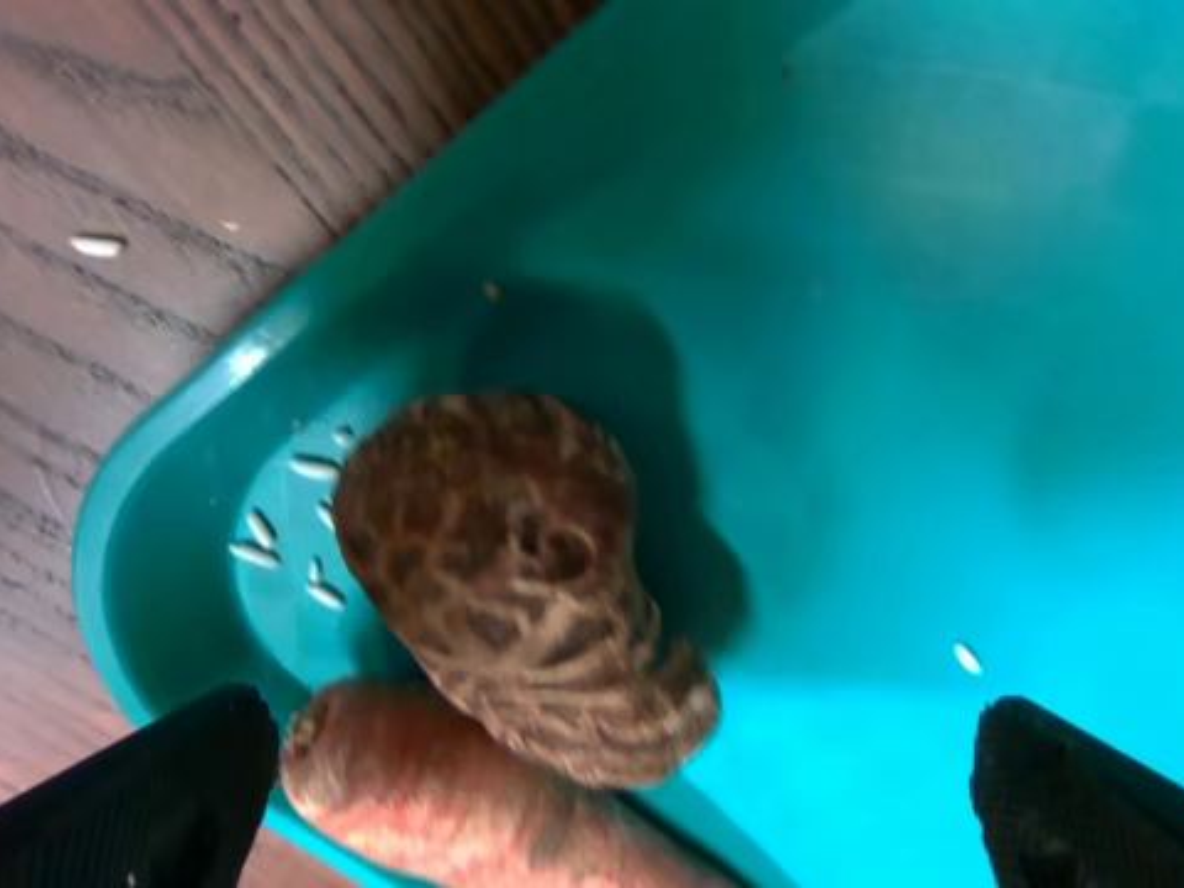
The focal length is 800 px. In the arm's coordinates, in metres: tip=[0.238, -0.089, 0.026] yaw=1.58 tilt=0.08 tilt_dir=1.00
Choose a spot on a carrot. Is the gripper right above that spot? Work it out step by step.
Carrot: pixel (418, 793)
Where the gripper would land: (615, 676)
Offset right in the picture ≈ -0.028 m
Offset up in the picture ≈ -0.025 m
Picture right, in the arm's axes = (cos(yaw), sin(yaw)) = (cos(1.58), sin(1.58)) = (-0.009, 1.000)
Picture up, in the arm's axes = (-sin(yaw), cos(yaw)) = (-1.000, -0.009)
Move = offset right · picture right + offset up · picture up = -0.028 · (-0.009, 1.000) + (-0.025) · (-1.000, -0.009) = (0.025, -0.028) m
Goal = tip + move = (0.238, -0.089) + (0.025, -0.028) = (0.263, -0.117) m
Distance to move = √(0.025² + (-0.028)²) = 0.038 m
Lined up (within 0.02 m)? 0.038 ≥ 0.02, so no
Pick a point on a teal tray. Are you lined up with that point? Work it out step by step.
Teal tray: pixel (950, 267)
Where the gripper would land: (615, 676)
Offset right in the picture ≈ 0.044 m
Offset up in the picture ≈ 0.046 m
Picture right, in the arm's axes = (cos(yaw), sin(yaw)) = (cos(1.58), sin(1.58)) = (-0.009, 1.000)
Picture up, in the arm's axes = (-sin(yaw), cos(yaw)) = (-1.000, -0.009)
Move = offset right · picture right + offset up · picture up = 0.044 · (-0.009, 1.000) + 0.046 · (-1.000, -0.009) = (-0.046, 0.044) m
Goal = tip + move = (0.238, -0.089) + (-0.046, 0.044) = (0.192, -0.045) m
Distance to move = √((-0.046)² + 0.044²) = 0.064 m
Lined up (within 0.02 m)? 0.064 ≥ 0.02, so no
